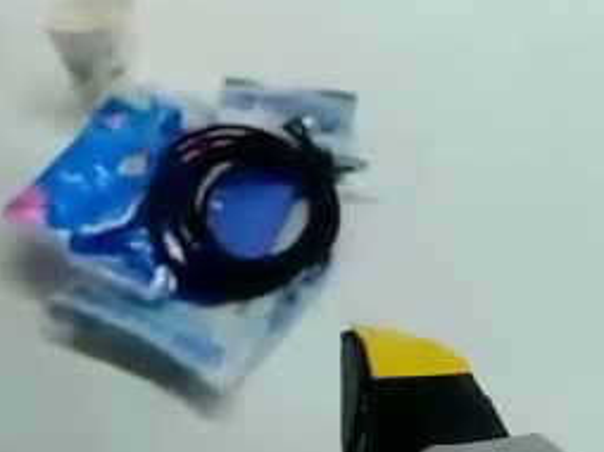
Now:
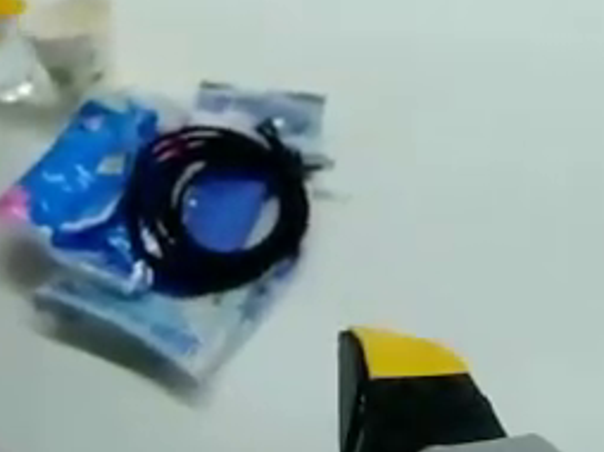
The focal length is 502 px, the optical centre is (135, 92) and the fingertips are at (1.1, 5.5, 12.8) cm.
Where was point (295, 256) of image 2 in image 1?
[325, 261]
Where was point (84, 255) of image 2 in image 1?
[103, 260]
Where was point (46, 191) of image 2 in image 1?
[63, 192]
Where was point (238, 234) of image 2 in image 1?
[266, 239]
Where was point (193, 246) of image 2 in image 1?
[219, 251]
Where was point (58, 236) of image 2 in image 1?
[76, 240]
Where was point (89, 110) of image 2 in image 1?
[110, 108]
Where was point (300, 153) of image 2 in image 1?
[331, 154]
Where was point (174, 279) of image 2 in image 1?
[198, 286]
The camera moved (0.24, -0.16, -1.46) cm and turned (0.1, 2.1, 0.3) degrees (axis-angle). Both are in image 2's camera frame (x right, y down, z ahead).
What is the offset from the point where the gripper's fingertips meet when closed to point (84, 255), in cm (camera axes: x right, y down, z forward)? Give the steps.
Same point in image 1: (103, 260)
Lens distortion: small
Corrected for the turn = (103, 260) rotated by (-0.1, -2.1, -0.3) degrees = (85, 262)
Parallax in y = 262 - 255 = 7 px, too small to triangulate
Estimated depth ≈ 27.1 cm
Right of the camera ≈ -2.9 cm
Down from the camera ≈ 9.2 cm
From the fingertips = (right, down, depth) - fingertips = (-2.9, 9.2, 27.1) - (1.1, 5.5, 12.8) = (-4.0, 3.7, 14.3) cm
Between the fingers? no
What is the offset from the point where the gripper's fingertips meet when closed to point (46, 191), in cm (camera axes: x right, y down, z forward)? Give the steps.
Same point in image 1: (63, 192)
Lens distortion: small
Corrected for the turn = (63, 192) rotated by (-0.1, -2.1, -0.3) degrees = (45, 194)
Parallax in y = 194 - 191 = 3 px, too small to triangulate
Estimated depth ≈ 31.7 cm
Right of the camera ≈ -5.8 cm
Down from the camera ≈ 6.4 cm
From the fingertips = (right, down, depth) - fingertips = (-5.8, 6.4, 31.7) - (1.1, 5.5, 12.8) = (-6.9, 0.9, 18.9) cm
Between the fingers? no
